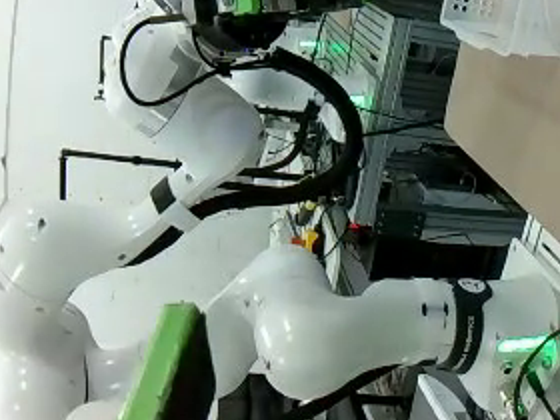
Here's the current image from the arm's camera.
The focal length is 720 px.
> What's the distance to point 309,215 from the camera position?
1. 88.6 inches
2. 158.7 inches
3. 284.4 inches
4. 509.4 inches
1
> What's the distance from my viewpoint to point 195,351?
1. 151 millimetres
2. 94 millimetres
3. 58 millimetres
1
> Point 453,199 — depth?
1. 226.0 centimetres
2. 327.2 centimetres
1
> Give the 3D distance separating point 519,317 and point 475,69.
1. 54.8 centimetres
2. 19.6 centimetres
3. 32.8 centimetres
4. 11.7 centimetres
3
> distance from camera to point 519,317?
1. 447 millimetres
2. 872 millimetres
2
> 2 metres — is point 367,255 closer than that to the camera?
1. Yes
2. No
2
